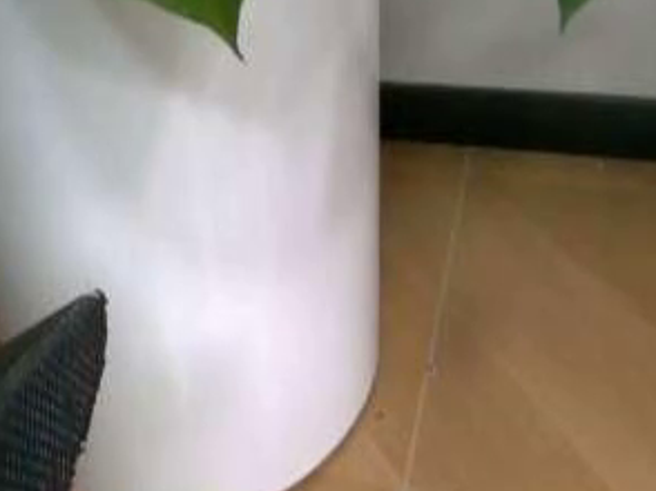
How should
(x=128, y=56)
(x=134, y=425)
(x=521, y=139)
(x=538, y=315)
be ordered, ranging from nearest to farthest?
(x=128, y=56) → (x=134, y=425) → (x=538, y=315) → (x=521, y=139)

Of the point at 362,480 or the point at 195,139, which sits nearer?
the point at 195,139

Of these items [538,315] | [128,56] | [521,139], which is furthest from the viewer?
[521,139]

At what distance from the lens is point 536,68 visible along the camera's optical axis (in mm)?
911

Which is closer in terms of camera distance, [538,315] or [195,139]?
[195,139]

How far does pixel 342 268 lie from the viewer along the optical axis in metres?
0.574

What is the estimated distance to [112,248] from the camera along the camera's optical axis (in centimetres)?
49.5

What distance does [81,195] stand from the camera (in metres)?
0.481

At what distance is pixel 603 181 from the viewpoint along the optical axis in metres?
0.880

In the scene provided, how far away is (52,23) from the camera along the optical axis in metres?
0.428

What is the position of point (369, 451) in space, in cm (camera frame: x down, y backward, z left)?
(13.8, -63.6, -3.7)

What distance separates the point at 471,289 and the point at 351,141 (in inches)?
11.51

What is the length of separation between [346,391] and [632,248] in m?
0.370

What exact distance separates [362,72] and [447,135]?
0.470 meters

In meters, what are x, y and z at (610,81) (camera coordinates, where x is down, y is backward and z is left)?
(-0.150, -0.893, -0.348)

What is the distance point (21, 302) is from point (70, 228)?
0.086 m

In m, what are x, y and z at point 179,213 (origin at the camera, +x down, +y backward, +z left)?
(-0.015, -0.482, 0.098)

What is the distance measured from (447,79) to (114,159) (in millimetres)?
578

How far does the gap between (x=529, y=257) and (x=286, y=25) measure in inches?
17.57

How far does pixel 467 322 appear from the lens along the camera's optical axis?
737 mm

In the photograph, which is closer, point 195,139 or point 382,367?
point 195,139

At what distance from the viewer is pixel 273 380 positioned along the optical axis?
0.567m

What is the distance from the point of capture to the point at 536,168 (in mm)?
912
